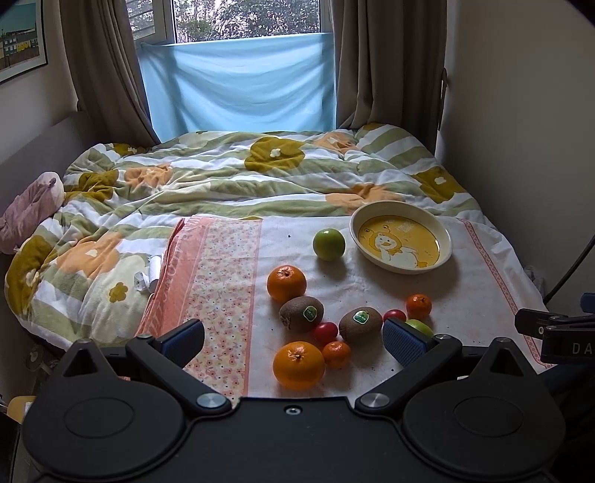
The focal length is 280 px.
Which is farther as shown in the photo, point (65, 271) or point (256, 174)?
point (256, 174)

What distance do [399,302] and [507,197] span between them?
93.9 centimetres

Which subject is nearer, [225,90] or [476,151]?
[476,151]

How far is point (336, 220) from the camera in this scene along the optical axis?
1.890ft

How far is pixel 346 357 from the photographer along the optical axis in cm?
33.1

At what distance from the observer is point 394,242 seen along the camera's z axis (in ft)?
1.660

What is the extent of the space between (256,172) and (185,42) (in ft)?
3.461

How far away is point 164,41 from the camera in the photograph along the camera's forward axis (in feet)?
3.746

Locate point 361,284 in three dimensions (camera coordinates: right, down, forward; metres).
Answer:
(0.112, 0.044, 0.444)

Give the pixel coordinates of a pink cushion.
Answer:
(30, 211)

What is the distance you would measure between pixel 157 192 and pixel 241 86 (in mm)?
880

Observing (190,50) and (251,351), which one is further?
(190,50)

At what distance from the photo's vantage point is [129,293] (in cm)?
68.5

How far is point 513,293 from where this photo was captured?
40.3 cm

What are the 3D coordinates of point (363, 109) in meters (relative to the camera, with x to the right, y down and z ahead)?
(0.364, -0.767, 1.252)

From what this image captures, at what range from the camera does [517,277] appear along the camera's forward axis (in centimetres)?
40.1

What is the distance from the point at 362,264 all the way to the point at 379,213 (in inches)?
5.82

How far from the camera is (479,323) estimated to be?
0.372m

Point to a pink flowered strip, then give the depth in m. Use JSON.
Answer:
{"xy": [219, 282], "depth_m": 0.457}
